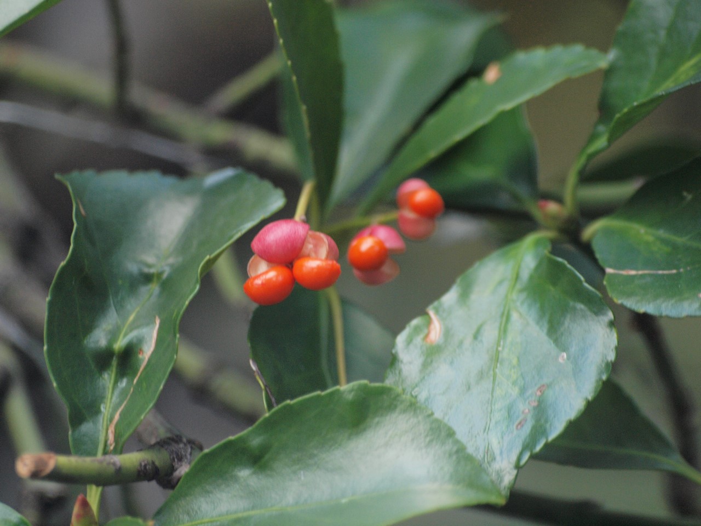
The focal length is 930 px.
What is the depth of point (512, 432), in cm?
12.3
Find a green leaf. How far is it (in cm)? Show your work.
Pixel: (136, 287)
Edge pixels: (70, 447), (187, 179)
Size in pixels = √((187 − 70)² + (447 − 179)²) = 292 px
True size ≈ 4.3 cm
Depth = focal length × true size / size in pixels = 930 × 4.3 / 292 = 13.7 cm
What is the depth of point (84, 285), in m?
0.135
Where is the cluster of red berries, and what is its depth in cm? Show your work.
Pixel: (322, 252)
Edge pixels: (243, 285), (442, 211)
Size in pixels = √((442 − 243)² + (285 − 211)²) = 212 px
True size ≈ 3.2 cm
Depth = focal length × true size / size in pixels = 930 × 3.2 / 212 = 14.0 cm
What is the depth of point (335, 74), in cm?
15.5
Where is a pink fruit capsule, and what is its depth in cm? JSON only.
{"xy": [280, 240], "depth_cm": 13.6}
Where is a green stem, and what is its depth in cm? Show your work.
Pixel: (97, 468)
Edge pixels: (17, 470), (172, 467)
Size in pixels = √((172 − 17)² + (470 − 467)²) = 155 px
True size ≈ 2.0 cm
Depth = focal length × true size / size in pixels = 930 × 2.0 / 155 = 12.0 cm
